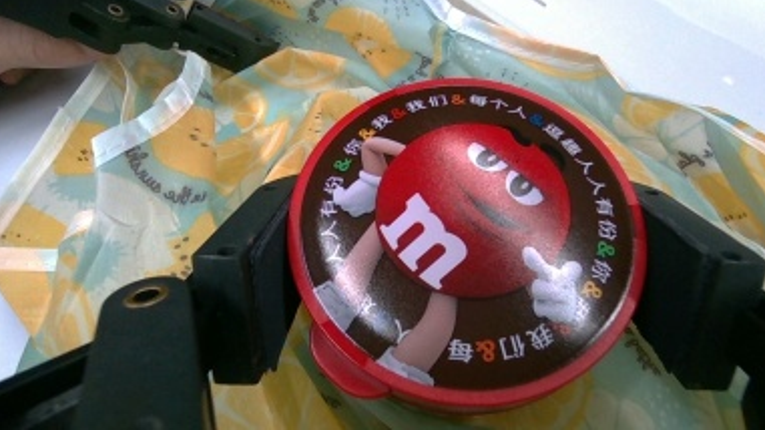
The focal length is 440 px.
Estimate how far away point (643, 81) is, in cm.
22.1
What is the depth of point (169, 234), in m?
0.115
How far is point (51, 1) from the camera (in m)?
0.156
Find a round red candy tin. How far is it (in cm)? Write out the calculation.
Pixel: (464, 240)
Edge pixels: (292, 245), (643, 245)
Size in pixels = 643 - 292 = 351 px
Actual size ≈ 6.6 cm
Depth = focal length · actual size / size in pixels = 440 · 6.6 / 351 = 8.3 cm
